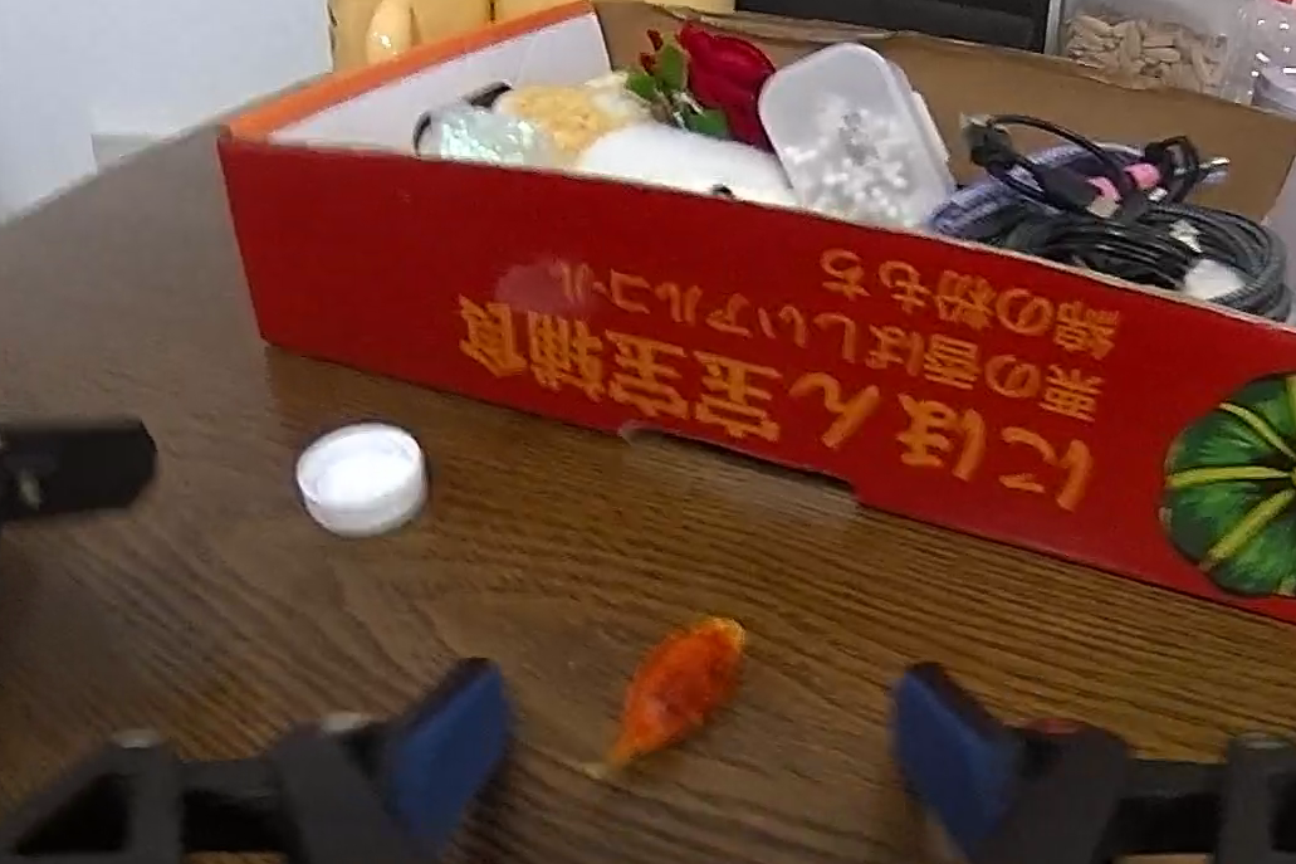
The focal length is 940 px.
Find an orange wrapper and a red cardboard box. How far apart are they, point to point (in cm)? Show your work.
Orange wrapper: at (685, 678), depth ≈ 16.4 cm
Red cardboard box: at (1180, 444), depth ≈ 17.4 cm
Difference in the image plane ≈ 10.9 cm
Depth difference = 17.4 - 16.4 = 1.0 cm
Total distance = √(difference in the image plane² + depth difference²) = √(10.9² + 1.0²) = 10.9 cm
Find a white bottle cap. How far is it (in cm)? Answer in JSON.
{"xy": [363, 484], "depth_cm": 20.5}
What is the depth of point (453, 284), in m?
0.227
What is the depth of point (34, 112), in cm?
116.6
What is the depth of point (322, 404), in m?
0.250
